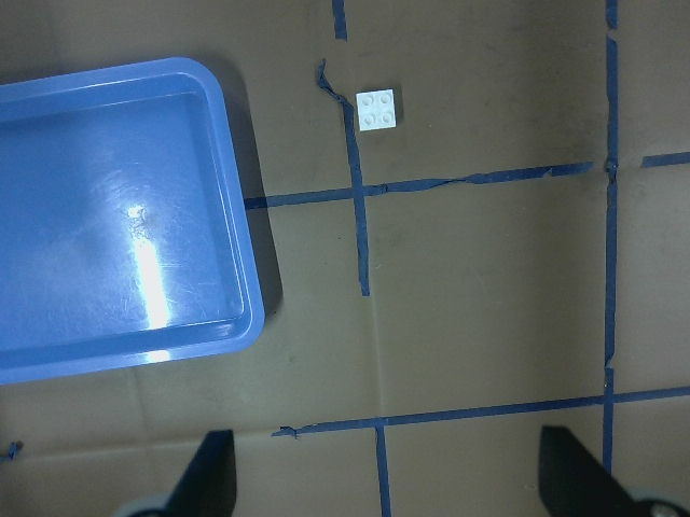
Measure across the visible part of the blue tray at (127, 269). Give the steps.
Physical size ≈ 26.4 cm
Opposite edges: (92, 71), (134, 364)
Apparent size = √((134 - 92)² + (364 - 71)²) = 296 px
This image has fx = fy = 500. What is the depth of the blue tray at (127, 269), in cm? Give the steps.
Depth = focal length × physical size / apparent size = 500 × 26.4 / 296 = 44.6 cm
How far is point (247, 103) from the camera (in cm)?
45.0
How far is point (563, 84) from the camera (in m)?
0.449
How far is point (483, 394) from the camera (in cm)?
51.3
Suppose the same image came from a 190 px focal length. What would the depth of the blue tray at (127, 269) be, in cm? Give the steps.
Depth = focal length × physical size / apparent size = 190 × 26.4 / 296 = 16.9 cm
